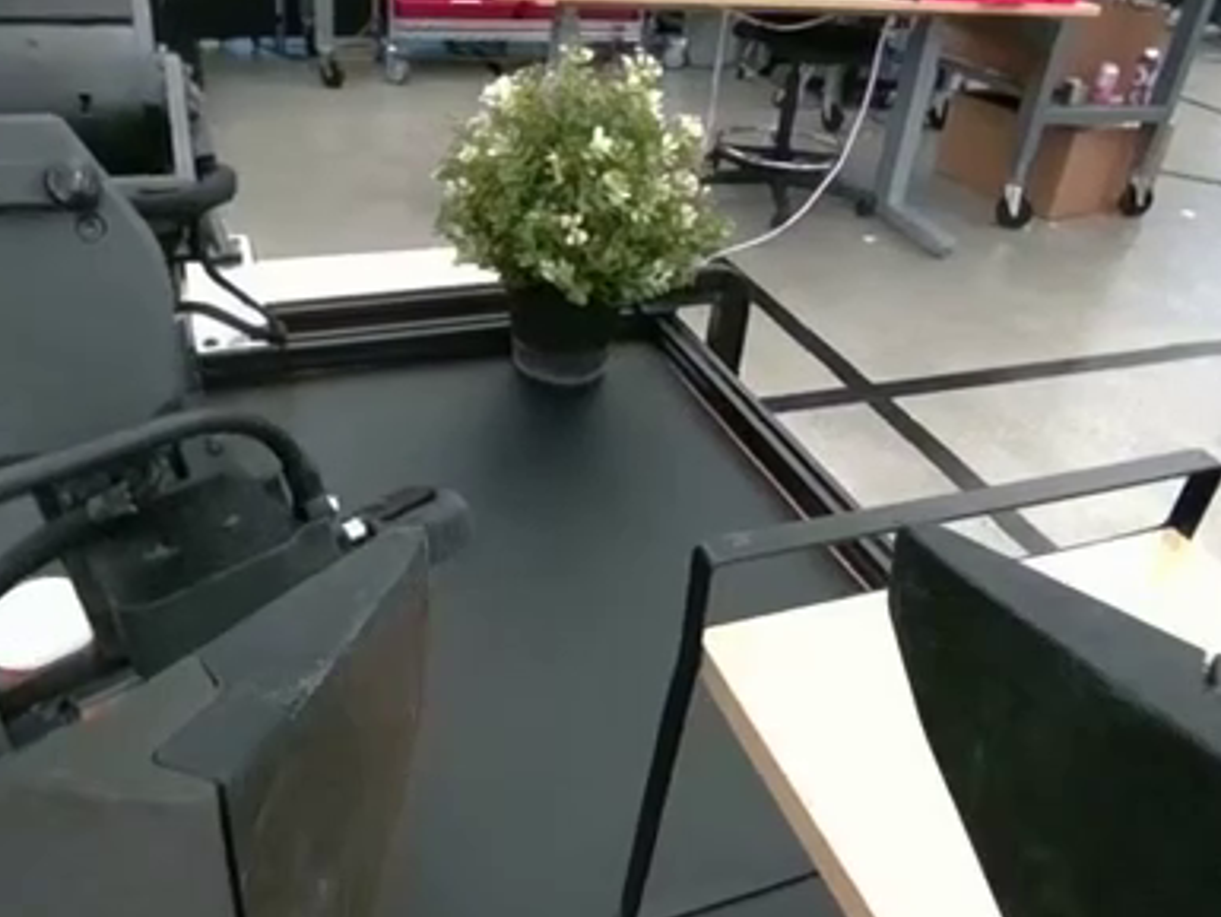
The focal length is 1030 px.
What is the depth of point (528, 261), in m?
0.602
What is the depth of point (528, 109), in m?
0.609
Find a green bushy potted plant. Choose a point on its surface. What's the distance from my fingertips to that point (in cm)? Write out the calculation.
Where the fingertips would meet: pixel (659, 564), depth ≈ 10.9 cm
Green bushy potted plant: pixel (578, 214), depth ≈ 58.9 cm
Forward = object depth - fingertip depth = 58.9 - 10.9 = 48.0 cm
Right of the fingertips ≈ 0.0 cm
Down from the fingertips ≈ -11.9 cm
Distance = sqrt(forward^2 + right^2 + down^2) = sqrt(48.0^2 + 0.0^2 + (-11.9)^2) = 49.5 cm
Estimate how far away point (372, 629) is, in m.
0.082
